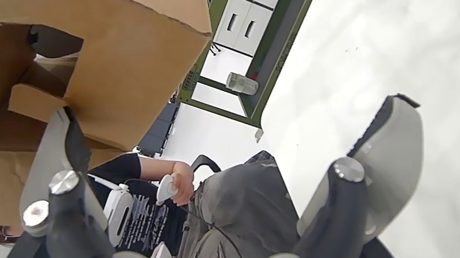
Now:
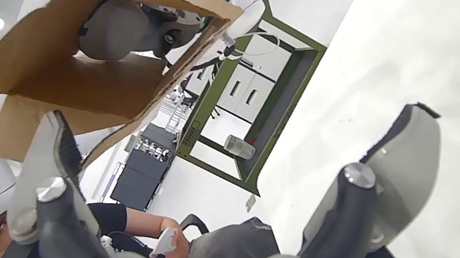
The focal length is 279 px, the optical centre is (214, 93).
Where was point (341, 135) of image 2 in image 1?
[344, 65]
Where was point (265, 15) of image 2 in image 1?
out of view
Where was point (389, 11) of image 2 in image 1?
out of view
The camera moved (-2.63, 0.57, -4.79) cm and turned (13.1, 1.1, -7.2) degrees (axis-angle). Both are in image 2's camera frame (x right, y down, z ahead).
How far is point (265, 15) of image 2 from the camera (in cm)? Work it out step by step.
Match in image 1: out of view, so can't triangulate
Depth ≈ 101.2 cm
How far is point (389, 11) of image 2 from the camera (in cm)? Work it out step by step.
Match in image 1: out of view, so can't triangulate
Depth ≈ 46.3 cm
